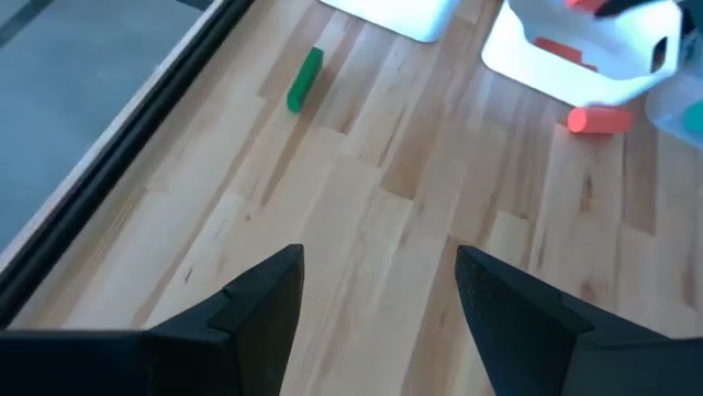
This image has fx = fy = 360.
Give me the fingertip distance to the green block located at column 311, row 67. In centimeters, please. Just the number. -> 33.5
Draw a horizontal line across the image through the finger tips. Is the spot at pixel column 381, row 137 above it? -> yes
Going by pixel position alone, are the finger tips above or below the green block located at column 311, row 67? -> below
